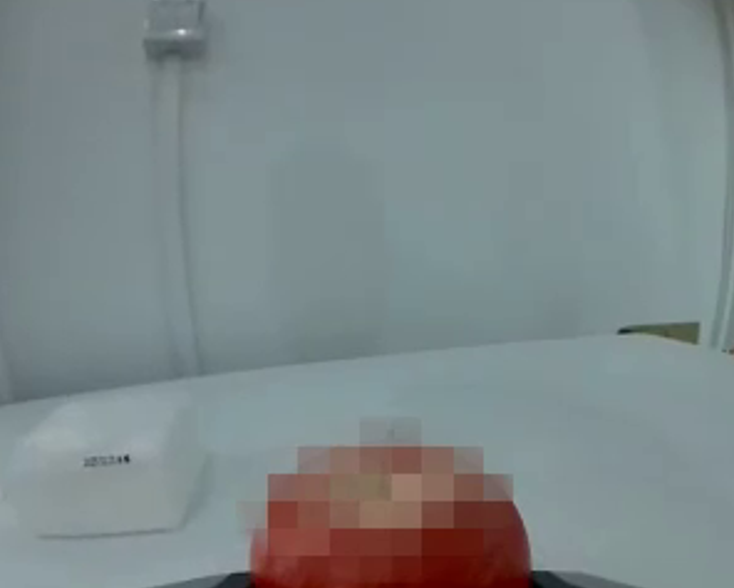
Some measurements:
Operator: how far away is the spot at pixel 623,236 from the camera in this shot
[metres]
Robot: around 0.872 metres
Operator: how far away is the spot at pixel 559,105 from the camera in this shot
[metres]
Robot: around 0.763 metres
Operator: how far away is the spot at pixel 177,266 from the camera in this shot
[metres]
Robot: around 0.519 metres
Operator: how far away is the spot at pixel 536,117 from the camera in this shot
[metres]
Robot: around 0.739 metres
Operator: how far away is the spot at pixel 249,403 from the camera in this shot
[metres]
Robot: around 0.353 metres
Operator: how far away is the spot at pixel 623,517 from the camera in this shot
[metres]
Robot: around 0.156 metres
